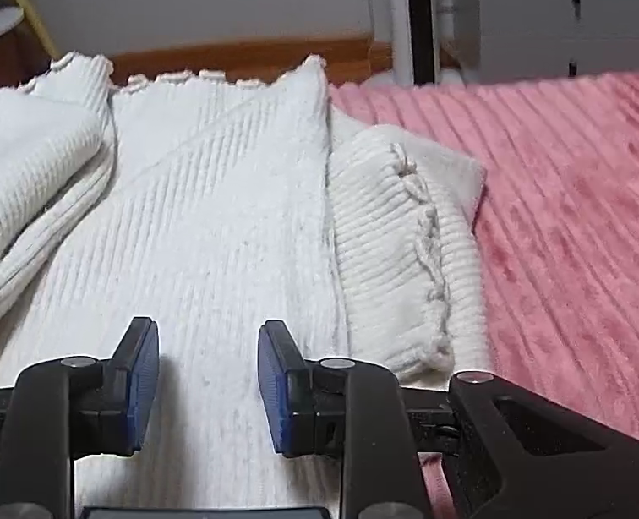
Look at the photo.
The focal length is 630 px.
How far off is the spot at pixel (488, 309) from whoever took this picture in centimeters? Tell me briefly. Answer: I'd estimate 21.3 centimeters.
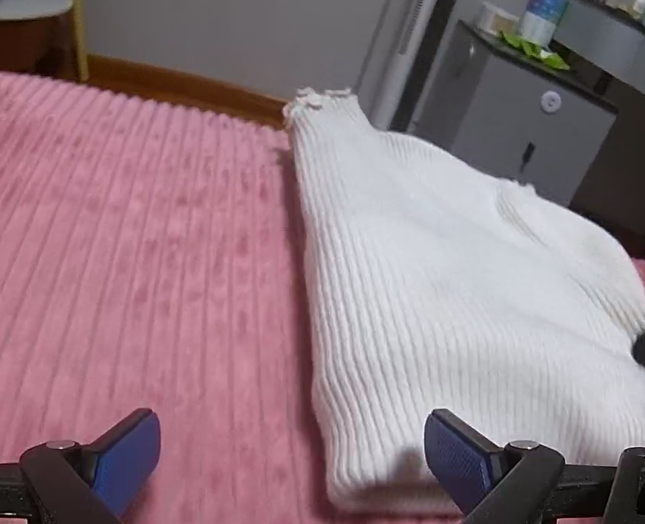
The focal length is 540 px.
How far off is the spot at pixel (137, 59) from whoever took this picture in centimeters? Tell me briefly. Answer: I'd estimate 168.4 centimeters.
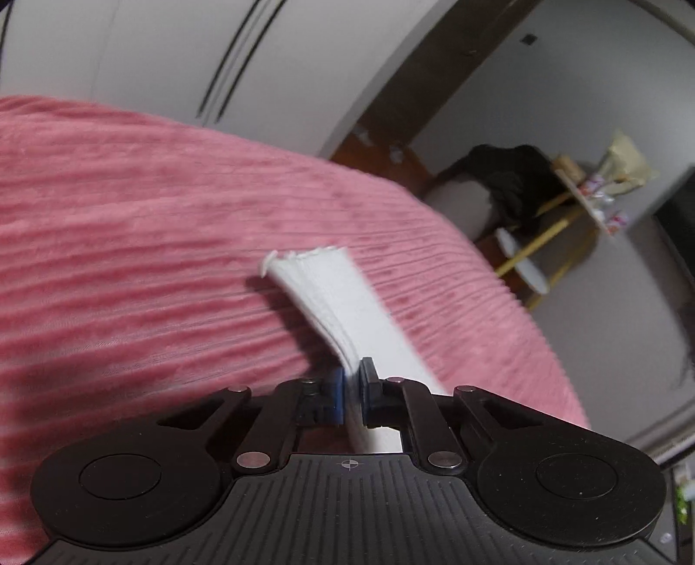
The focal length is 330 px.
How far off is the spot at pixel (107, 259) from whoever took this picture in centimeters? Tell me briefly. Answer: I'd estimate 11.9 centimeters.
